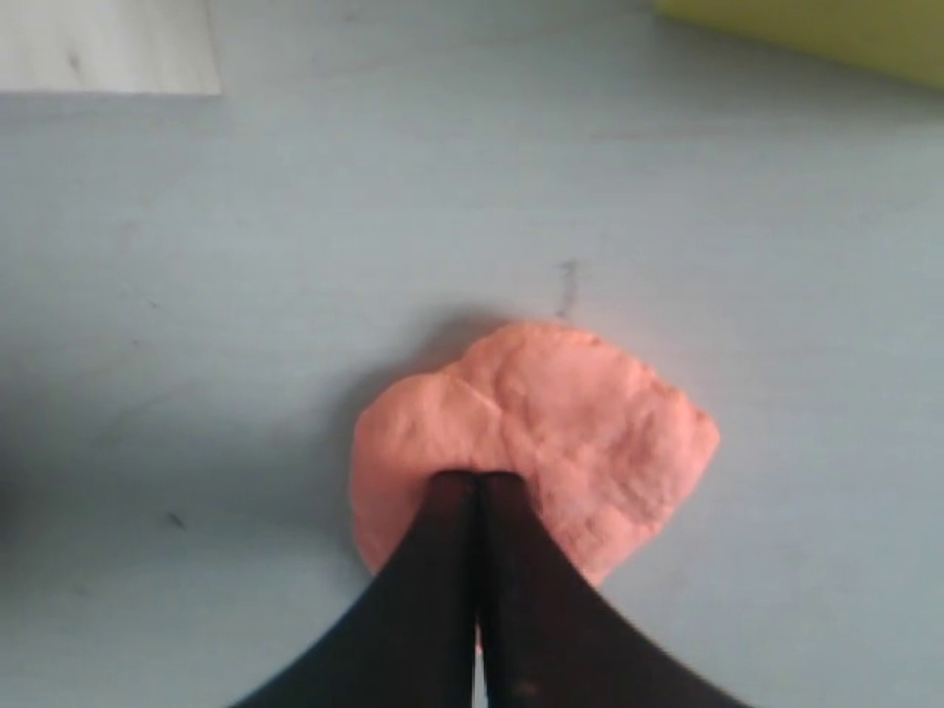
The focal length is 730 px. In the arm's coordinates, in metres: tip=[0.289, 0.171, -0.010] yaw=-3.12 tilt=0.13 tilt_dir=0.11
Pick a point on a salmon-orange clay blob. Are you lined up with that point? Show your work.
Salmon-orange clay blob: pixel (542, 401)
Where the gripper would land: (484, 497)
Offset right in the picture ≈ 0.010 m
Offset up in the picture ≈ 0.024 m
Picture right, in the arm's axes = (cos(yaw), sin(yaw)) = (cos(-3.12), sin(-3.12)) = (-1.000, -0.022)
Picture up, in the arm's axes = (-sin(yaw), cos(yaw)) = (0.022, -1.000)
Move = offset right · picture right + offset up · picture up = 0.010 · (-1.000, -0.022) + 0.024 · (0.022, -1.000) = (-0.009, -0.024) m
Target = tip + move = (0.289, 0.171) + (-0.009, -0.024) = (0.280, 0.147) m
Length of the move = √((-0.009)² + (-0.024)²) = 0.026 m
Lined up (within 0.02 m)? 0.026 ≥ 0.02, so no
